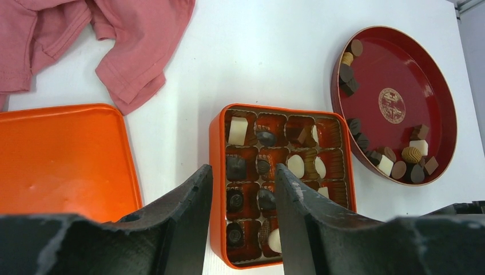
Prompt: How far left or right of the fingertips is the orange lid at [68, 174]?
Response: 18.7 centimeters to the left, roughly.

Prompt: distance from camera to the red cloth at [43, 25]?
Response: The camera is 27.4 centimeters from the red cloth.

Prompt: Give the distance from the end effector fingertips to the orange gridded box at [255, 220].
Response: 17.5 centimeters from the fingertips.

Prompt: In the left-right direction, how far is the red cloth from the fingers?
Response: 22.4 centimeters to the left, roughly.

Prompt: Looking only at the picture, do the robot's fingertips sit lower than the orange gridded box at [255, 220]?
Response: No.

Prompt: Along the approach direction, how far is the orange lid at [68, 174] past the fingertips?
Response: 5.7 centimeters along the approach axis.

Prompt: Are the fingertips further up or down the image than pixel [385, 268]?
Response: In the image, the fingertips appear further up.

